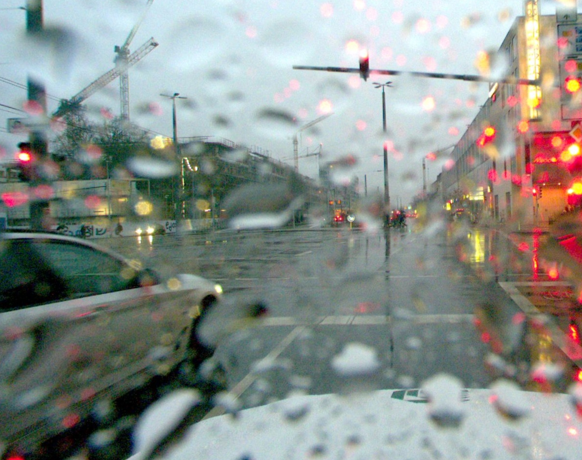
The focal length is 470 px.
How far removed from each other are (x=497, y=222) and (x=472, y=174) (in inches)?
263

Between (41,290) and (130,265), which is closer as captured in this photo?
(41,290)

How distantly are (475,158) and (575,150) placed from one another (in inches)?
576

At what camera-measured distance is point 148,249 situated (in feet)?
14.4

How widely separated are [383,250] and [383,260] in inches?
36.7

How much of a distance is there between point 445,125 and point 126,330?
57.0 m

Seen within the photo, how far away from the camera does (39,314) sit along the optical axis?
3.39 meters

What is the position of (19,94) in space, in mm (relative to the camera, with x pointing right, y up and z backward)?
(-7036, 3731, -15502)

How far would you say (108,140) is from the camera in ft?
52.5

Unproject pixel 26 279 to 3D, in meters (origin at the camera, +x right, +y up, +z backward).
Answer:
(-1.50, -0.29, -3.45)

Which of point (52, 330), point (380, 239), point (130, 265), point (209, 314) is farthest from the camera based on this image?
point (380, 239)

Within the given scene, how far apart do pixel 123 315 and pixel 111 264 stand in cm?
44

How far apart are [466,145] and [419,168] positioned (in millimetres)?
6551

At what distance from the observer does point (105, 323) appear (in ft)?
12.7

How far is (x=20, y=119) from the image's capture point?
15.6 meters

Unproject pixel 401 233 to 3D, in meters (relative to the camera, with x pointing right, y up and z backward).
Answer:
(11.25, -0.41, -46.10)

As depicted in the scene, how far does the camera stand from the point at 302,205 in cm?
4305

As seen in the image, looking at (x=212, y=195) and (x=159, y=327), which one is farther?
(x=212, y=195)

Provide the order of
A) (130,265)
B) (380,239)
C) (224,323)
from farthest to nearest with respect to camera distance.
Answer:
(380,239) → (224,323) → (130,265)

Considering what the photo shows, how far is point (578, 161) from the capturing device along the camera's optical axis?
134 feet

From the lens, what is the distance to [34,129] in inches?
611

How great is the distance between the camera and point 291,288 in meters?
10.1
